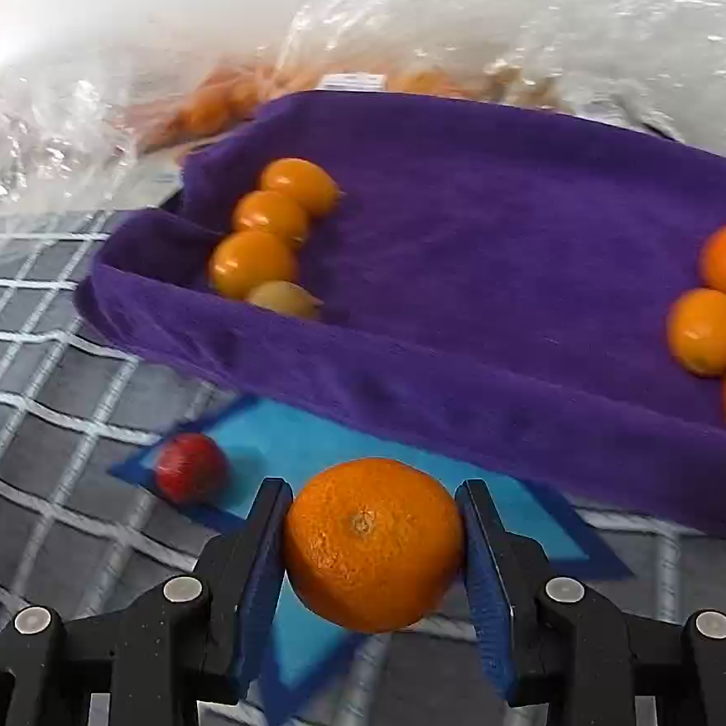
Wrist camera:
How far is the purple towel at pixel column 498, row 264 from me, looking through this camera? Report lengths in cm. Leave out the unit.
21.6
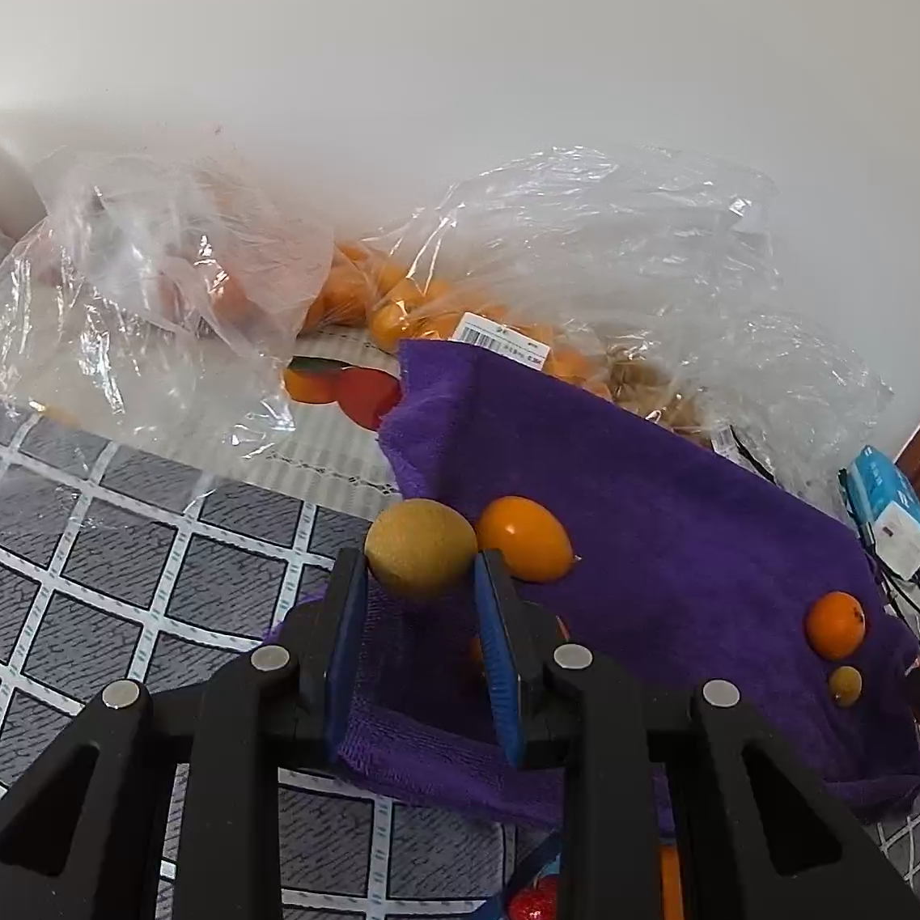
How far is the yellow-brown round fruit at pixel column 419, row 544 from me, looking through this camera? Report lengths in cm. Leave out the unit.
11.4
